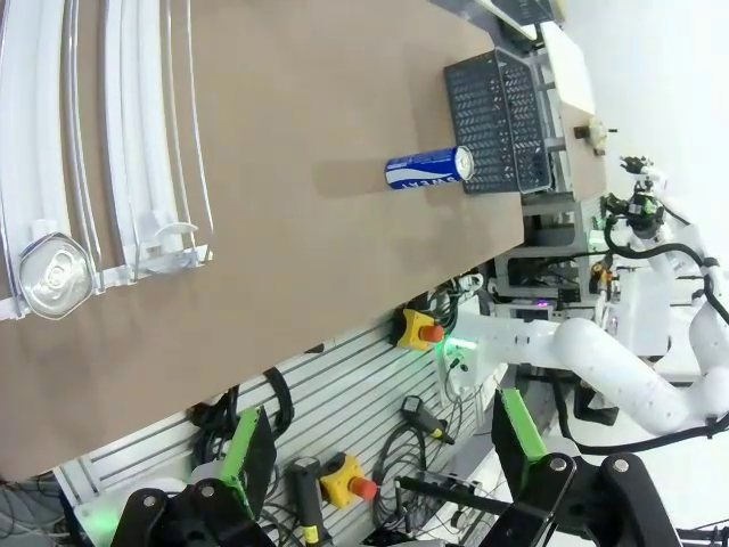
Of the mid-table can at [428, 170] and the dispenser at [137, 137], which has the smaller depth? the dispenser
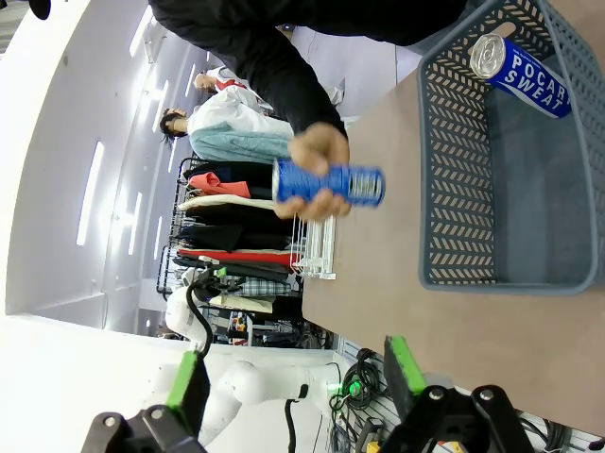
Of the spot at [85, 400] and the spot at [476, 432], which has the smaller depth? the spot at [476, 432]
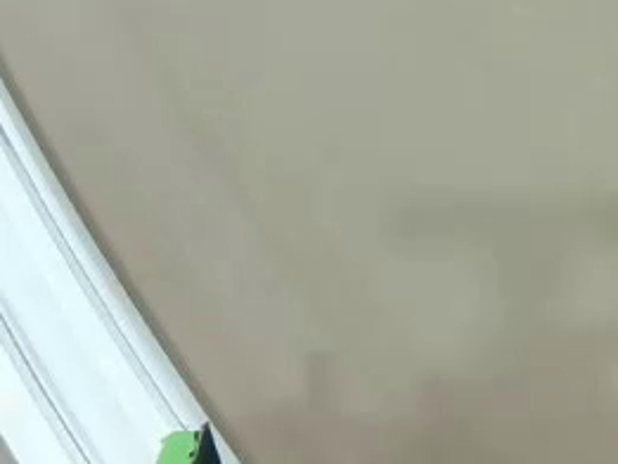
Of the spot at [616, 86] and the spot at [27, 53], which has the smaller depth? the spot at [616, 86]
